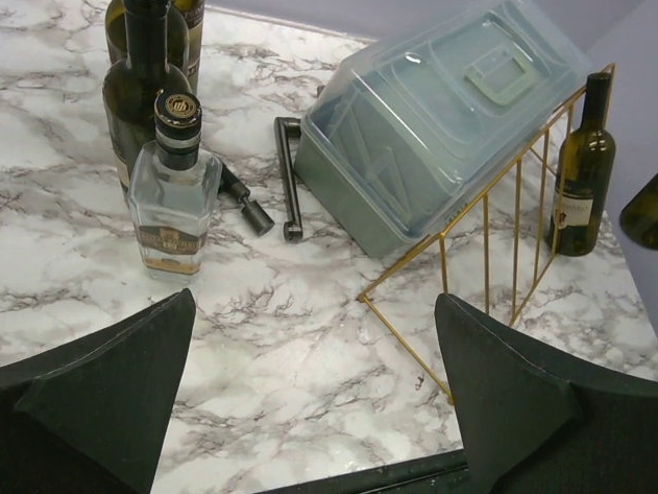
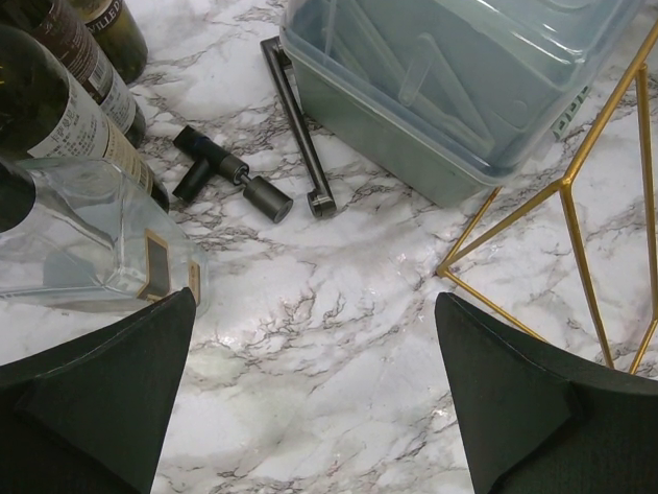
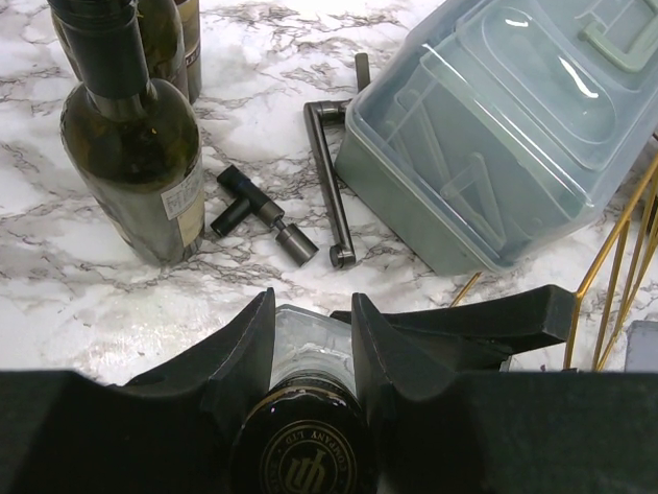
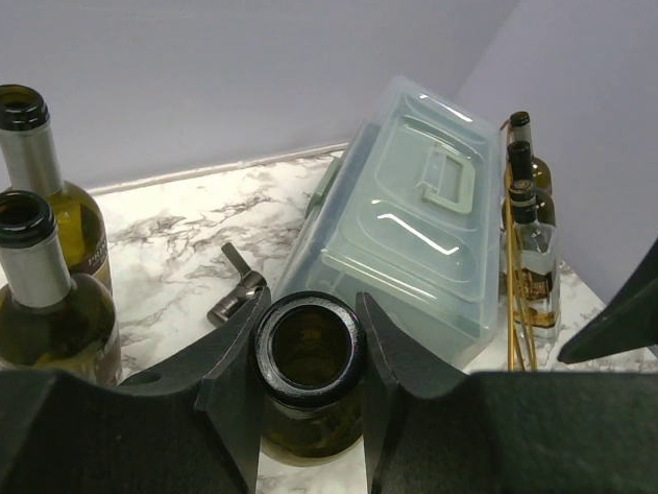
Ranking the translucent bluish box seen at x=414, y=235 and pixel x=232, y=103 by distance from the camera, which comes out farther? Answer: pixel x=232, y=103
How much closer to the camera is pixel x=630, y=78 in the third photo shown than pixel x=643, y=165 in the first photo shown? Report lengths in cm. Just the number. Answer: 47.3
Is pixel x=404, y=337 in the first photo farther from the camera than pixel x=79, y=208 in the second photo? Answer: Yes
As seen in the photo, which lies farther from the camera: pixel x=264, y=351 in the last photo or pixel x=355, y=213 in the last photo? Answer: pixel x=355, y=213 in the last photo
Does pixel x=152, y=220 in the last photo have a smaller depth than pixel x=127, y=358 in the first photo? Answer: No
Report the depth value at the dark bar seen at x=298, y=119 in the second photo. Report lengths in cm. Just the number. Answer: 39.2
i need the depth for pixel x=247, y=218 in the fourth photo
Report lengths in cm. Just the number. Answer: 62.3
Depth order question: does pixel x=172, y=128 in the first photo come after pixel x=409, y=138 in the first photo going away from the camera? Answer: No
